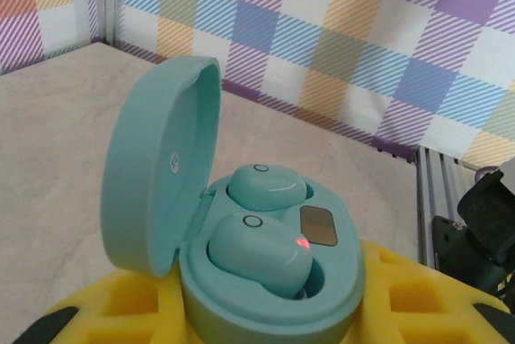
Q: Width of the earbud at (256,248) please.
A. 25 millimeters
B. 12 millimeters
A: B
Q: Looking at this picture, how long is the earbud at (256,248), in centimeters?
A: 2.0 centimeters
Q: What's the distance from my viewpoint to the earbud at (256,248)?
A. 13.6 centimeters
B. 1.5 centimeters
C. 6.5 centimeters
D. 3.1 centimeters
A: C
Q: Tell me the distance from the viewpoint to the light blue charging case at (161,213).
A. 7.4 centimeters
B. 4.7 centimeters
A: A
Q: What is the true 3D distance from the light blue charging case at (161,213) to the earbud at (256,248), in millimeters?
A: 22 millimeters
